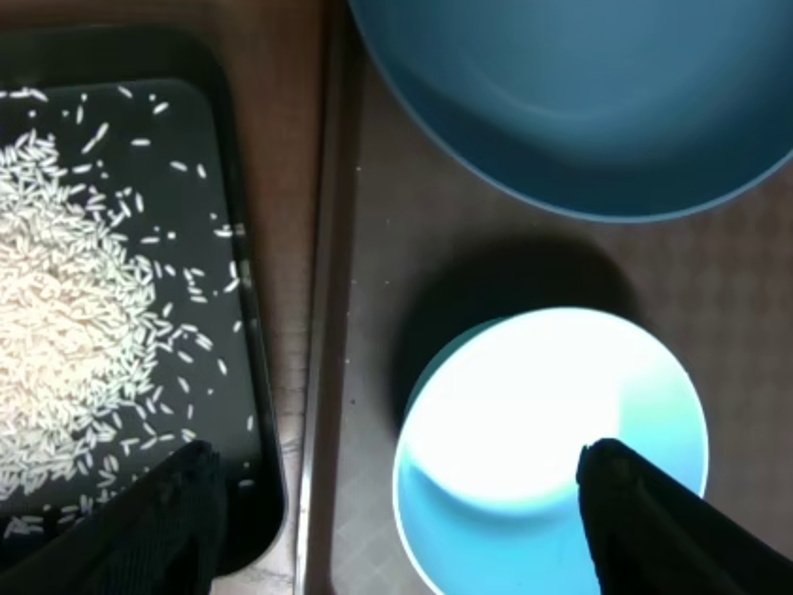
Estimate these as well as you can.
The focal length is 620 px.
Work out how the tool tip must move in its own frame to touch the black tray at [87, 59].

11.3 cm left, 3.9 cm up and 16.0 cm forward.

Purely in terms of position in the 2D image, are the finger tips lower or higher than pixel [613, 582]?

Higher.

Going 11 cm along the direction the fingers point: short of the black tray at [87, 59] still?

Yes.

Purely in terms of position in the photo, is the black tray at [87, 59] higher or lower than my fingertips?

Higher.

